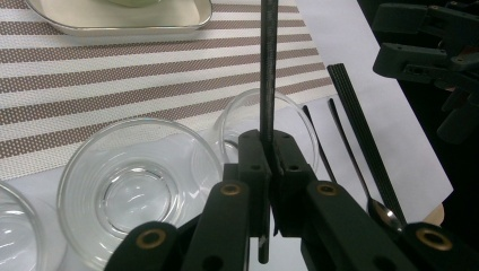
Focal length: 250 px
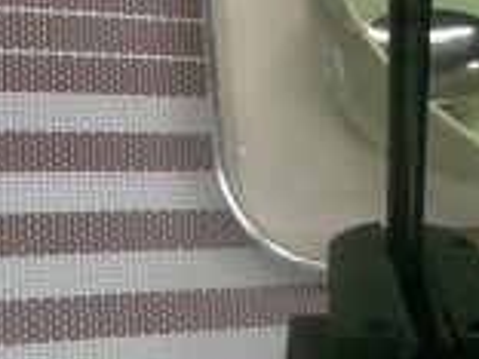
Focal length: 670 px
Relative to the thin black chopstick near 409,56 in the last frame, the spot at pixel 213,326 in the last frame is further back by 9.3 cm.
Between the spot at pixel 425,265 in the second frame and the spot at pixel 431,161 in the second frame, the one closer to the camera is the spot at pixel 425,265 in the second frame.
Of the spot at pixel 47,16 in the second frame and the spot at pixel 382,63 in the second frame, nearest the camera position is the spot at pixel 382,63 in the second frame.
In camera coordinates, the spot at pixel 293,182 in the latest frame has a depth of 19.6 cm.
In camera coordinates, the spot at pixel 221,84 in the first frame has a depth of 25.1 cm.
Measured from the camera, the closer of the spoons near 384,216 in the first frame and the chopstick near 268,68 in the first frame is the chopstick.
